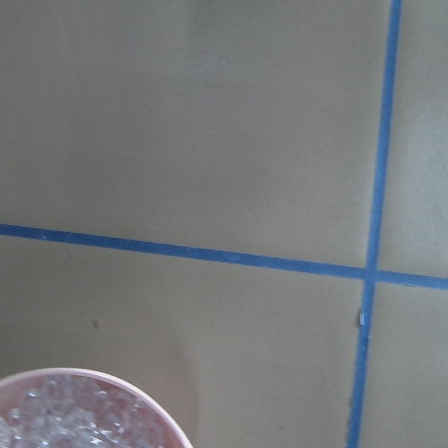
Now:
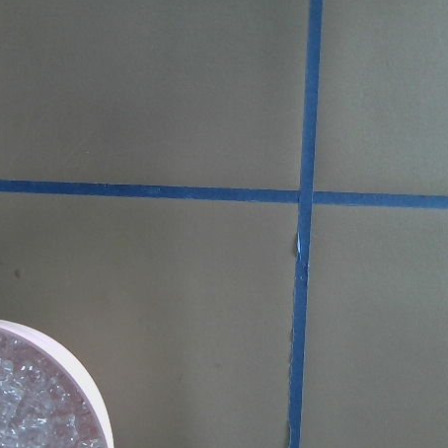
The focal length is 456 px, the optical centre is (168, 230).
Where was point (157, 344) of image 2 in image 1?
[226, 403]
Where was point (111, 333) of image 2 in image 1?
[182, 389]
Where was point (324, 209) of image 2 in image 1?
[385, 287]
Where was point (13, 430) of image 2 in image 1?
out of view
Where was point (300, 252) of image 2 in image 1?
[362, 324]
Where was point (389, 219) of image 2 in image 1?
[441, 301]
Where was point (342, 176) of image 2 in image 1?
[403, 259]
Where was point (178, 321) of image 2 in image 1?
[247, 381]
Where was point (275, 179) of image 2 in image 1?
[344, 256]
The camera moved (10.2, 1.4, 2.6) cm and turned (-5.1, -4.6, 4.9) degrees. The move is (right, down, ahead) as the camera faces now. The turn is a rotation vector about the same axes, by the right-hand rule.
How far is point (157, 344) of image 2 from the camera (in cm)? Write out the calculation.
Match in image 1: (226, 403)
Lens distortion: small
With the camera's turn undone = (226, 403) rotated by (5.1, 4.6, -4.9) degrees = (274, 353)
Parallax in x = 274 − 157 = 117 px
Pixels from centre = 274 − 168 = 106 px
Depth = (focal length × move right − pixels from centre × move ahead) ÷ parallax = (456 × 10.2 − 106 × 2.6) ÷ 117 = (4651.2 − 275.6) ÷ 117 = 4375.6 ÷ 117 = 37.4 cm
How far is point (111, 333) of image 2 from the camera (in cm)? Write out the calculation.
Match in image 1: (182, 389)
Lens distortion: small
With the camera's turn undone = (182, 389) rotated by (5.1, 4.6, -4.9) degrees = (230, 342)
Parallax in x = 230 − 111 = 119 px
Pixels from centre = 230 − 168 = 62 px
Depth = (focal length × move right − pixels from centre × move ahead) ÷ parallax = (456 × 10.2 − 62 × 2.6) ÷ 119 = (4651.2 − 161.2) ÷ 119 = 4490 ÷ 119 = 37.7 cm
